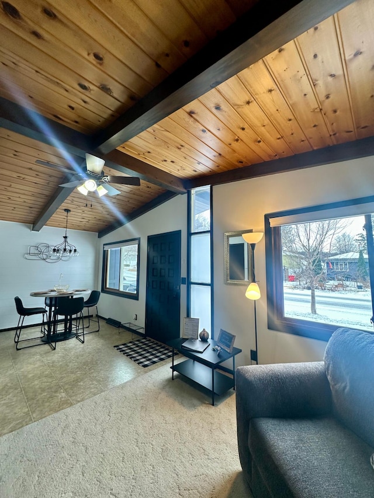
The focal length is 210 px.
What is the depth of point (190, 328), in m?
2.758
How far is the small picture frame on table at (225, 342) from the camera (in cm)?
243.0
